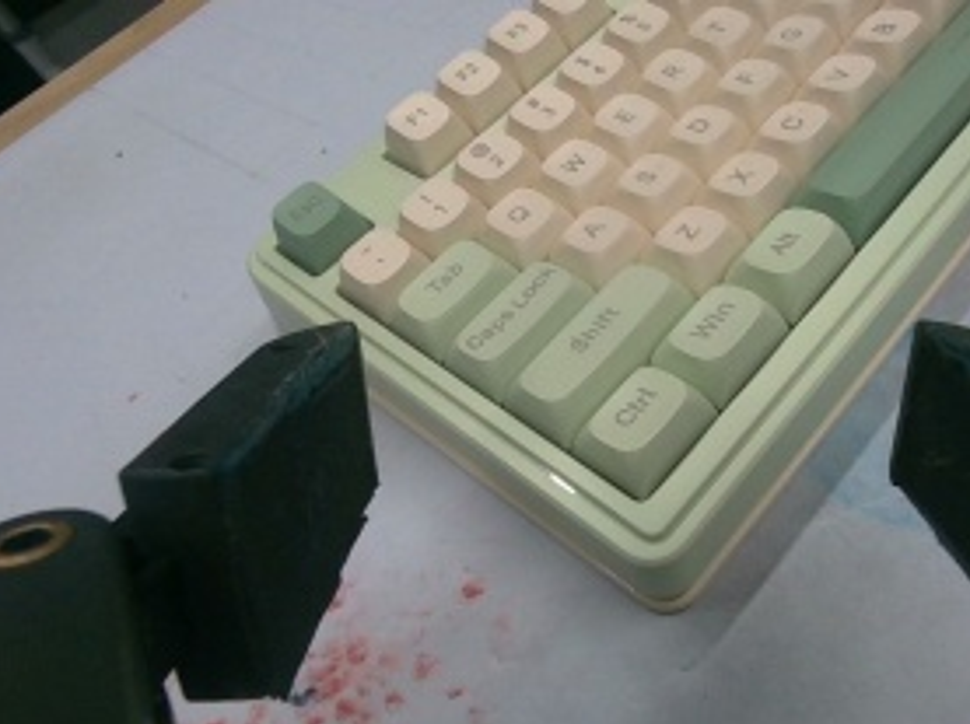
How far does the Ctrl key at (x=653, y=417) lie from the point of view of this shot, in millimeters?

137 mm

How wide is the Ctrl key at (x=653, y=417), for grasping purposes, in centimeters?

2.2 cm

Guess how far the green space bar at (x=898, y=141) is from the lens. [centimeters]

16.0 cm

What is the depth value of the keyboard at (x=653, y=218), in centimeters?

16.6 cm

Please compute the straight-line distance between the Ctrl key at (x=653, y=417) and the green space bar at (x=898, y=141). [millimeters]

83 mm

